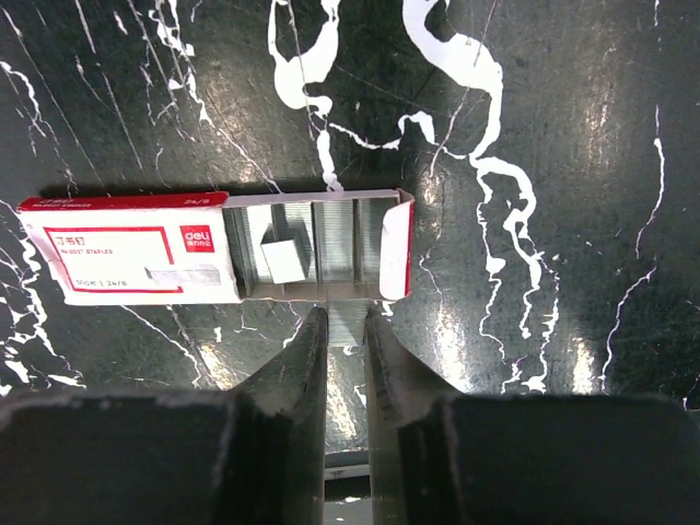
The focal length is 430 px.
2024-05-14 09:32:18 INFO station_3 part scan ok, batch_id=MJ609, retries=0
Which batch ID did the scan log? The scan logged batch ID MJ609.
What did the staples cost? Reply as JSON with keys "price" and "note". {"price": null, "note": "can't tell the price from the photo"}
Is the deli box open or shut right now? partly open
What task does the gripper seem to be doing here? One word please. packing
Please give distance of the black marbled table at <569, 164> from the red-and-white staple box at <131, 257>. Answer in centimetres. 14.8cm.
